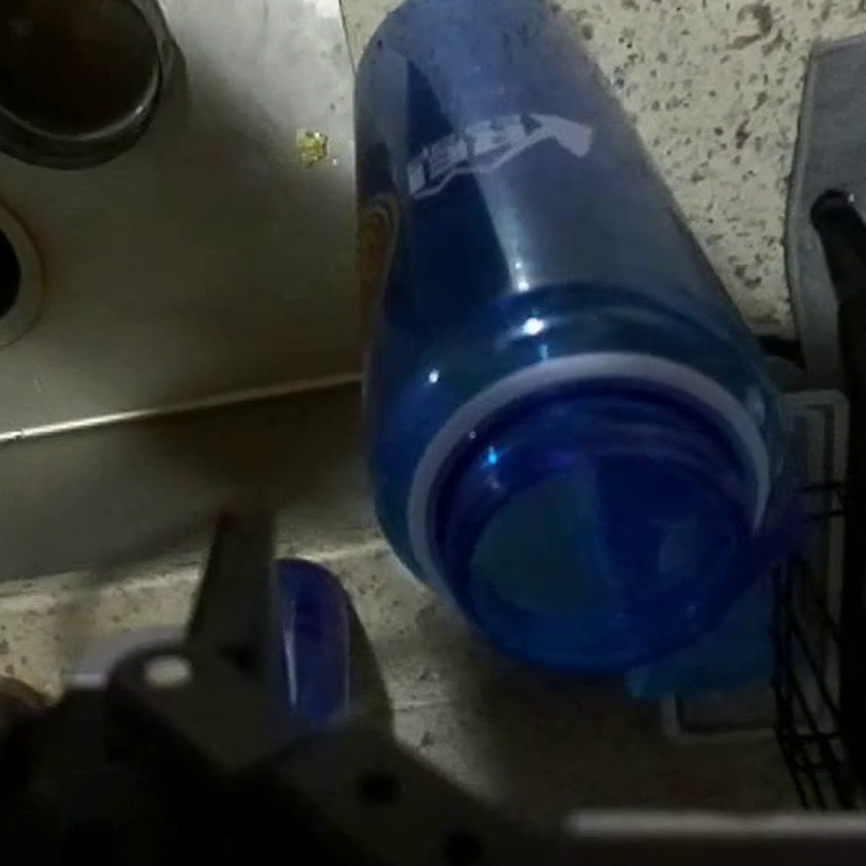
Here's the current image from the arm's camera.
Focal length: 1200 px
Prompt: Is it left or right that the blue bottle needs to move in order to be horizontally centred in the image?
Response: left

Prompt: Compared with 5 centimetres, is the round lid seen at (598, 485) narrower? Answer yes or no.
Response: No.

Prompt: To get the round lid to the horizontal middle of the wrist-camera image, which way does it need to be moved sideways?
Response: left

